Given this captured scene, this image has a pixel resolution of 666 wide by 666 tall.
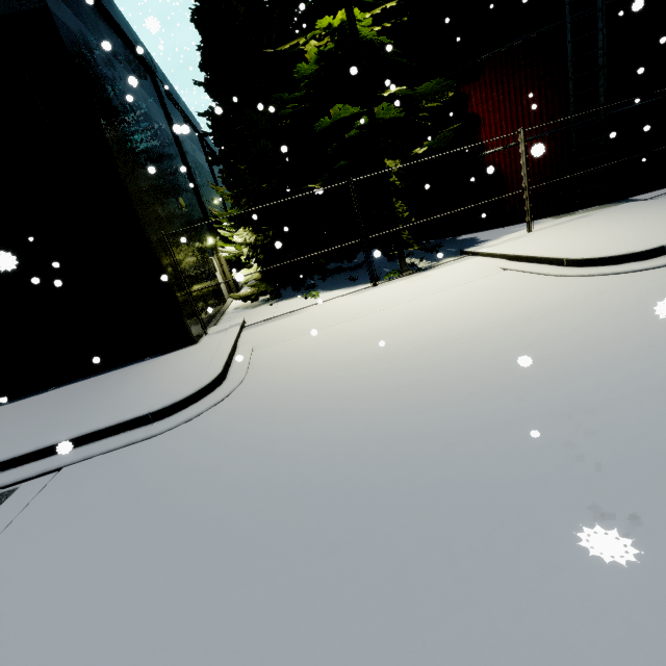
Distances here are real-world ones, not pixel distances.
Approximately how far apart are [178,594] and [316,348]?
15.3ft

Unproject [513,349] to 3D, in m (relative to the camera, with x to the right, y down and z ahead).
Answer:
(2.46, 0.22, 4.54)

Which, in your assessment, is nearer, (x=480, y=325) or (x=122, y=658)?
(x=122, y=658)

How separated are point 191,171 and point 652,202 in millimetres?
17531

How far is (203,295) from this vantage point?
11.8m

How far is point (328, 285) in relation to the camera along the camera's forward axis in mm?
12453

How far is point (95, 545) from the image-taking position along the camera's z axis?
3285 millimetres

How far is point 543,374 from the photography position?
3.85 metres

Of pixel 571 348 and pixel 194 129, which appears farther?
pixel 194 129

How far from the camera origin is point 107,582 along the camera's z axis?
9.30ft

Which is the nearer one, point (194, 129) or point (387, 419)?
point (387, 419)

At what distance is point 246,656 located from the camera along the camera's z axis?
2.04 meters

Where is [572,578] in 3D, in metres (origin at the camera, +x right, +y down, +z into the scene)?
(1.40, 1.43, 1.94)

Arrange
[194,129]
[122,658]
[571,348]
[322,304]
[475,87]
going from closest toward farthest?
[122,658]
[571,348]
[322,304]
[475,87]
[194,129]

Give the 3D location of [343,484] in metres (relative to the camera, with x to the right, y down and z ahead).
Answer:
(0.10, 1.41, 3.11)

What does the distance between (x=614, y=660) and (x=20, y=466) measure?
7305mm

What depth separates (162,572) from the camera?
2.77m

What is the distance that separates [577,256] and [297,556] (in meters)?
7.43

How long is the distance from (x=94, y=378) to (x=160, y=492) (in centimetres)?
637

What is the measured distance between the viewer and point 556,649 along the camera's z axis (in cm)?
168

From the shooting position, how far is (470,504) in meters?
2.57

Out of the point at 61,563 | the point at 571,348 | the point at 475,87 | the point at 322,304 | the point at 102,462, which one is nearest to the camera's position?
the point at 61,563

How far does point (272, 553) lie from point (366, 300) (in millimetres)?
6841
